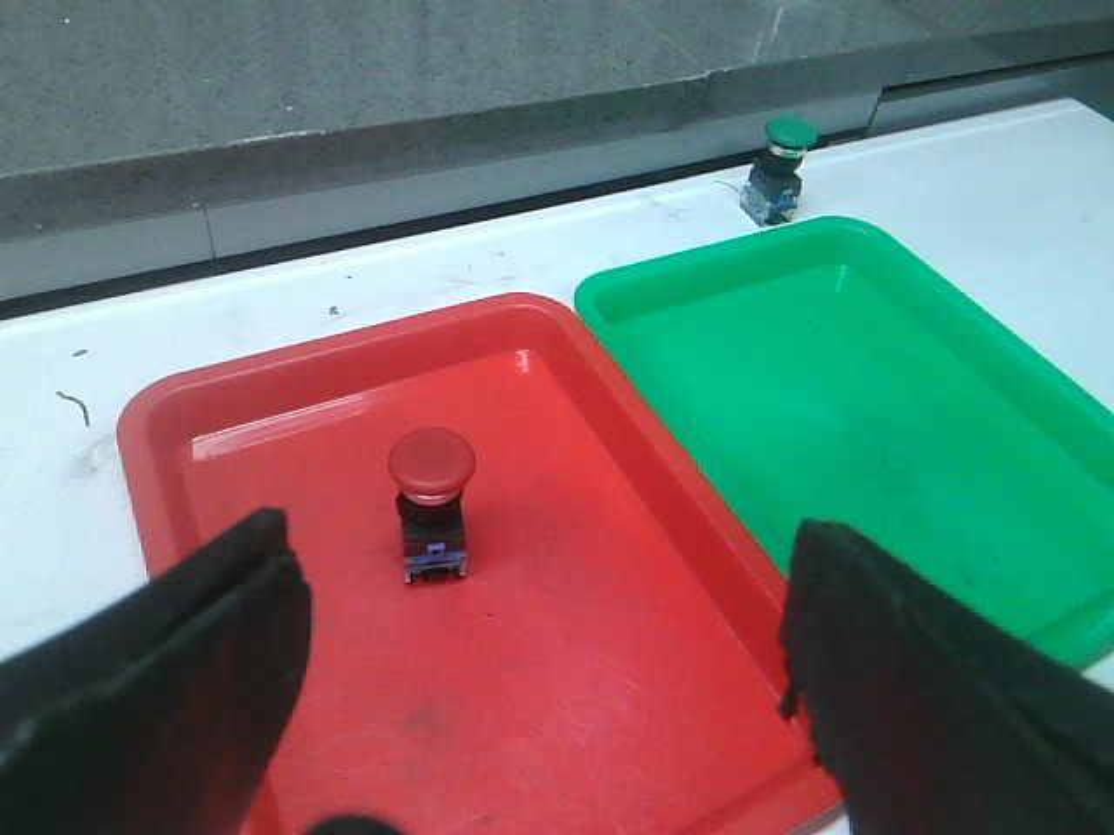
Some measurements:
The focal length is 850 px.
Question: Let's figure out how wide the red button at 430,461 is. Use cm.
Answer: about 3.7 centimetres

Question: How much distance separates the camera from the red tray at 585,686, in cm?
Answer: about 38.7 centimetres

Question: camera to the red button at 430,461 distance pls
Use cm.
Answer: about 37.5 centimetres

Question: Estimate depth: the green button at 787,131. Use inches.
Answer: about 25.2 inches

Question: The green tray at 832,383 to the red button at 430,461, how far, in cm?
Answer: about 29.5 centimetres

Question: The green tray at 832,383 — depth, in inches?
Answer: about 21.7 inches

